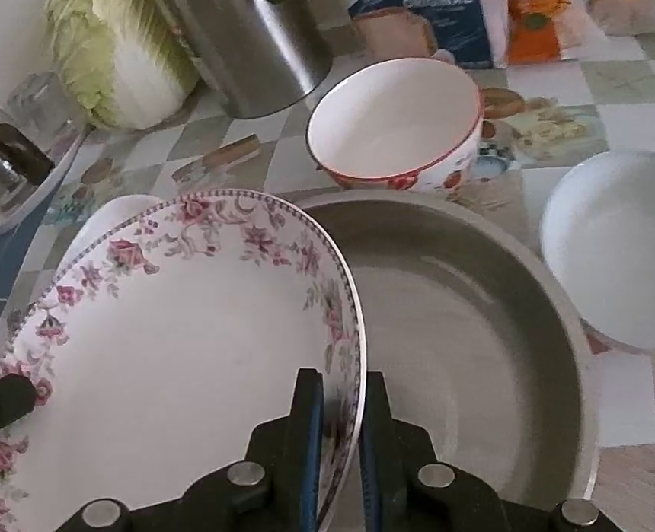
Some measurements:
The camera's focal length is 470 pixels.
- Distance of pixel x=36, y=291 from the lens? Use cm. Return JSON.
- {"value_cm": 42.3}
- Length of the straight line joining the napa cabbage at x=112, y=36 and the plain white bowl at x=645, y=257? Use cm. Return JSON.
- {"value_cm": 46.5}
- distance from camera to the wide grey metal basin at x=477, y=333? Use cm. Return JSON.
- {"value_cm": 21.5}
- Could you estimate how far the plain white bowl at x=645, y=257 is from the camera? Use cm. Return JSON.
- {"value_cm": 20.8}
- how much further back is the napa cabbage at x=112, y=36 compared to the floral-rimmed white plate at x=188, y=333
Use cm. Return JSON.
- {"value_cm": 19.1}
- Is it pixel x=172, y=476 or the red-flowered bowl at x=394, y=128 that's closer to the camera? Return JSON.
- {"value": "pixel x=172, y=476"}
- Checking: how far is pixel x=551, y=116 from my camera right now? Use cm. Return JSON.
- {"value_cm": 30.9}
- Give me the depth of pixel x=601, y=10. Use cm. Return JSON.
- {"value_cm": 32.0}
